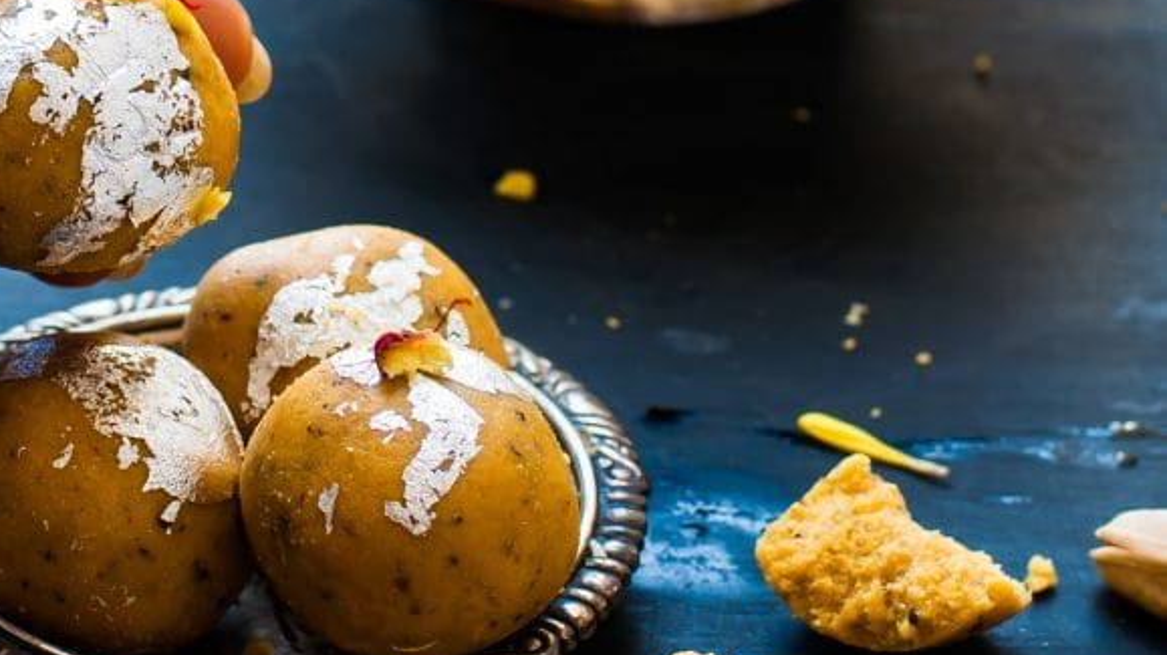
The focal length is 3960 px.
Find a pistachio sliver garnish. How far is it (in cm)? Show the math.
Location: (865, 444)
Edge pixels: (797, 420), (946, 478)
Apparent span = sqrt((946 - 797)^2 + (478 - 420)^2) = 160 px
Actual span ≈ 1.5 cm
Distance from the camera = focal length * actual span / apparent span = 3960 * 1.5 / 160 = 37.1 cm
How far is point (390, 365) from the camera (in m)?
0.336
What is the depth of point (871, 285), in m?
0.397
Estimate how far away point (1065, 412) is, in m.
0.379
